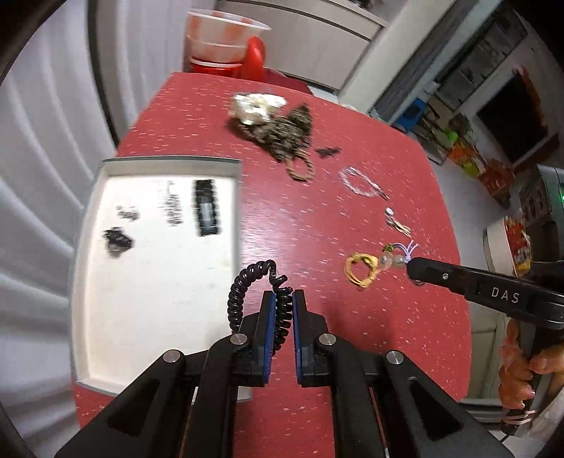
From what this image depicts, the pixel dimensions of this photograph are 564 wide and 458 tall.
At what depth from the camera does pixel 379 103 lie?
1.448 meters

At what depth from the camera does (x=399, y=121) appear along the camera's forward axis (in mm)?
1604

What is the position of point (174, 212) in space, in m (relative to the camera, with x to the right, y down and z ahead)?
(-0.139, -0.035, 0.249)

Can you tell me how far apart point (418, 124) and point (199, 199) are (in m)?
2.368

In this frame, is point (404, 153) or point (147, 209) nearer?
point (147, 209)

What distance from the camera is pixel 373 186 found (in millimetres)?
387

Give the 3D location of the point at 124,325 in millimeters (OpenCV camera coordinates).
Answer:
(-180, 97, 184)

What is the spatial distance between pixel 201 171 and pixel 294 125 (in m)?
0.178

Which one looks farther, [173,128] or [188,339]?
[173,128]

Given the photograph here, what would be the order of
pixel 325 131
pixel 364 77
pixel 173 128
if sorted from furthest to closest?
pixel 364 77, pixel 325 131, pixel 173 128

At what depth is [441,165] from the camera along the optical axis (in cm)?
187.1

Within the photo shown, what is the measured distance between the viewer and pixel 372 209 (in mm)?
363

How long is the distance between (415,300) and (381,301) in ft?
0.284

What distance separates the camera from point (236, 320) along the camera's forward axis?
12.8cm

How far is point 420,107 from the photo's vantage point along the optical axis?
1.418 m

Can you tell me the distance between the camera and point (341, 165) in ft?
1.246

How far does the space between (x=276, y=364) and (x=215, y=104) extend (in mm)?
447

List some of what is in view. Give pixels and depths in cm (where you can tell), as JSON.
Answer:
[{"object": "chain", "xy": [173, 208]}, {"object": "white tray", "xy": [154, 275], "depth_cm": 21.6}, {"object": "black clip", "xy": [206, 208], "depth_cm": 25.9}, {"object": "black spiral hair tie", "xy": [243, 285]}]
